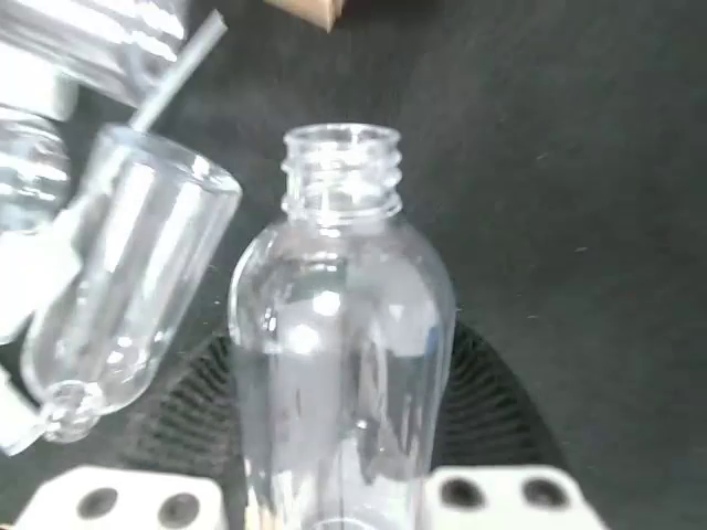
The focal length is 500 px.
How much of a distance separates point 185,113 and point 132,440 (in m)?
0.112

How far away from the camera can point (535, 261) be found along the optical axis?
182 millimetres

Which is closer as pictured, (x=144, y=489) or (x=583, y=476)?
(x=144, y=489)

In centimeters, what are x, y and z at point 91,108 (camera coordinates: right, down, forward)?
(-8.2, -4.9, 16.2)

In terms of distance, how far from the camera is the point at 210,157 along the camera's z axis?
16.9cm

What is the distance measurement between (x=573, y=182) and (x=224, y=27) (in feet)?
0.411

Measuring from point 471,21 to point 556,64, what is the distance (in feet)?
0.100

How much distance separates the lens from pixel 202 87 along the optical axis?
162 millimetres

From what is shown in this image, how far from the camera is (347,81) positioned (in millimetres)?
161

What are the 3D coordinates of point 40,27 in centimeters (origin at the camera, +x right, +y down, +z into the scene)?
(-8.2, -6.2, 13.4)

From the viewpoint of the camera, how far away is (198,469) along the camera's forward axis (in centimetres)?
8.4

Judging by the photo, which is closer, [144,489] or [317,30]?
[144,489]

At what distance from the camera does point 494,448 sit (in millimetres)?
88

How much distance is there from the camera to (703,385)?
0.651 ft

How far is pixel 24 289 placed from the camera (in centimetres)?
16.9

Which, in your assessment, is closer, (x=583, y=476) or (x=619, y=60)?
(x=619, y=60)

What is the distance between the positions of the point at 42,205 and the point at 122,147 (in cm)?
4.0
